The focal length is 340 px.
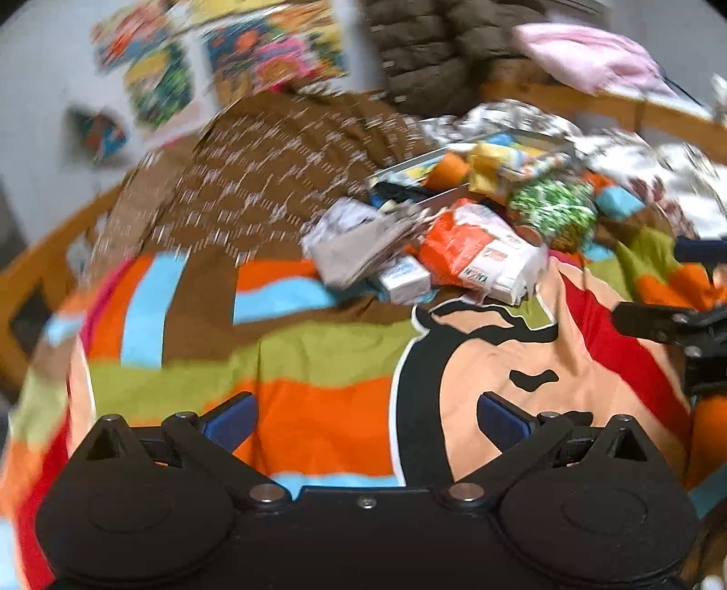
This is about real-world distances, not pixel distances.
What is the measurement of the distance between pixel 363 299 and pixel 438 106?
829 mm

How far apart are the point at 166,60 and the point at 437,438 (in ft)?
4.877

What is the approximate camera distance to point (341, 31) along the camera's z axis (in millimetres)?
1005

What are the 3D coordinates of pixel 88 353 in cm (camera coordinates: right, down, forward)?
(-27.2, 3.7, 24.7)

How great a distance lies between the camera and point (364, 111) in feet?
2.464

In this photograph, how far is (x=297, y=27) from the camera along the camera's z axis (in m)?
0.950

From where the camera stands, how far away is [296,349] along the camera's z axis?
283 mm

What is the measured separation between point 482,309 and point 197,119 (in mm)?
1284

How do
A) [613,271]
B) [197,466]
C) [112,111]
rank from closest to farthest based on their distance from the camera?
[197,466] → [613,271] → [112,111]

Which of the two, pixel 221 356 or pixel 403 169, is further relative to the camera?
pixel 403 169

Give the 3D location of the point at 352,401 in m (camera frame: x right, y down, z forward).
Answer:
(-0.011, 0.066, 0.254)

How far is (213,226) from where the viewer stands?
508 mm

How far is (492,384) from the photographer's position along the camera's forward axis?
0.810 ft

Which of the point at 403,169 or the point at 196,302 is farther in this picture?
the point at 403,169

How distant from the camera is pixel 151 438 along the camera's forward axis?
7.8cm

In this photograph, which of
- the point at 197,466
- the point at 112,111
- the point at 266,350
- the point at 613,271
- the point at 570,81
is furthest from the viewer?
the point at 112,111

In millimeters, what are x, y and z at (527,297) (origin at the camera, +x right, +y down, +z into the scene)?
(175, -19, 345)

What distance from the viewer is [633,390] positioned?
218 millimetres

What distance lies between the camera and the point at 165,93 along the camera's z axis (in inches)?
36.61

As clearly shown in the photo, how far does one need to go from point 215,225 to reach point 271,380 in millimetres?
367

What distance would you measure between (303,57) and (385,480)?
141.6cm

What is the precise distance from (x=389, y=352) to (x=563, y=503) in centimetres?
23.8

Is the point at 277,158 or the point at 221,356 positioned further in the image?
the point at 277,158
